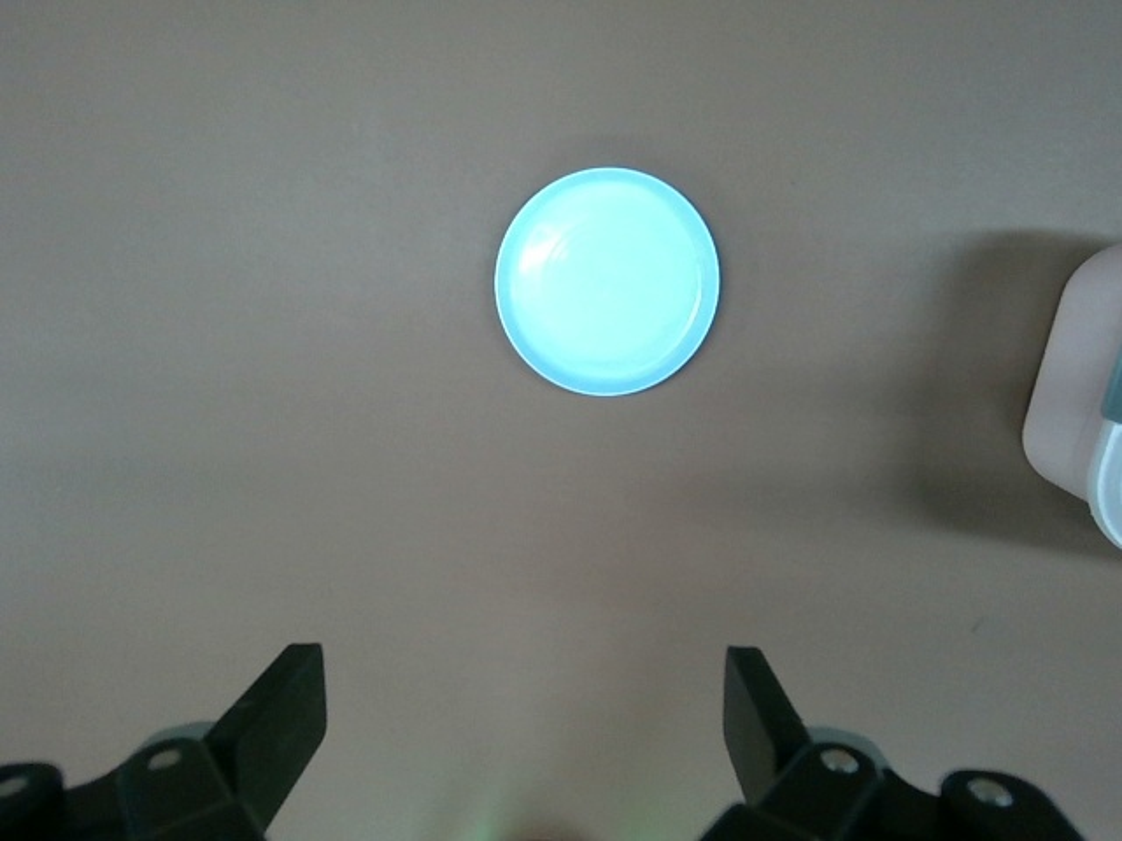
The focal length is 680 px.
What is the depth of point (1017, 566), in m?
0.593
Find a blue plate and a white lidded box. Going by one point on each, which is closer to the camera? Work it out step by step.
Blue plate: at (609, 282), depth ~ 57.2 cm
White lidded box: at (1073, 412), depth ~ 48.1 cm
Compare the depths: 48.1 < 57.2
Answer: white lidded box
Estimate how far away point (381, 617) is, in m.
0.660
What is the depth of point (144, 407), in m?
0.642
